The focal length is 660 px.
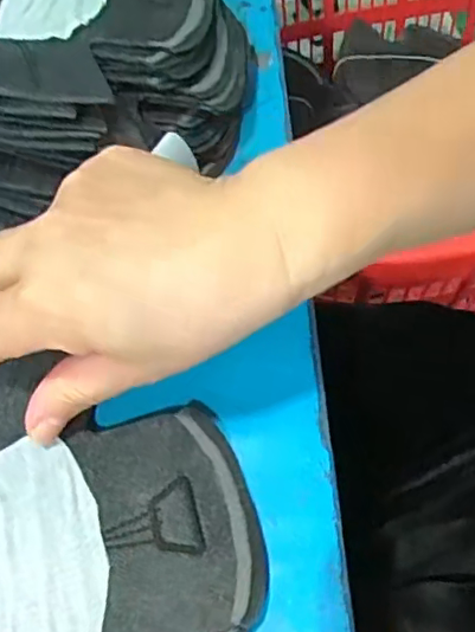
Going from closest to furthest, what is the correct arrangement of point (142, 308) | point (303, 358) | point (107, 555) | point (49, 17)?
point (142, 308), point (107, 555), point (303, 358), point (49, 17)

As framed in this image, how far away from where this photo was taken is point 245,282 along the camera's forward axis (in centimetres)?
22.2

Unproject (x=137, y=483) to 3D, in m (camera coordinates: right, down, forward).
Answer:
(-0.038, 0.065, 0.255)

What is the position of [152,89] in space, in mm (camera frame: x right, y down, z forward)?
(-41, -110, 324)

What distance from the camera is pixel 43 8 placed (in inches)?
12.93

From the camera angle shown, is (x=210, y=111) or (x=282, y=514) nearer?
(x=282, y=514)

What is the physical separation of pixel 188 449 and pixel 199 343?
56 mm

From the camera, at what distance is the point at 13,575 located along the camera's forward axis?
24.0cm

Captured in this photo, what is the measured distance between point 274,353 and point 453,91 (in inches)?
5.09

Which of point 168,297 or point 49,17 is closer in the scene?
point 168,297

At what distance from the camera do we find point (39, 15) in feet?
1.065

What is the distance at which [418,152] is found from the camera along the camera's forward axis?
0.785 ft

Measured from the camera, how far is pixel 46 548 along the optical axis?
244 millimetres

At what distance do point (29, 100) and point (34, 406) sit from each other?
0.425ft

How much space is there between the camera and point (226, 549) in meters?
0.242

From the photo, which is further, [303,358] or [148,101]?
[148,101]

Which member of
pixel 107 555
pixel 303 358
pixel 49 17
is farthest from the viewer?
pixel 49 17

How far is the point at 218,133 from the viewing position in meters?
0.342

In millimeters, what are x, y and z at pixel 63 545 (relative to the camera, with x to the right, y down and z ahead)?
(-64, 85, 245)

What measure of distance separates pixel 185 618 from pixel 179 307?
0.359 feet

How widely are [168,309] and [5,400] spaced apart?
9.8 cm

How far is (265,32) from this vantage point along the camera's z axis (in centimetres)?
40.2

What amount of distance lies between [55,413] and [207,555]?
0.263 ft
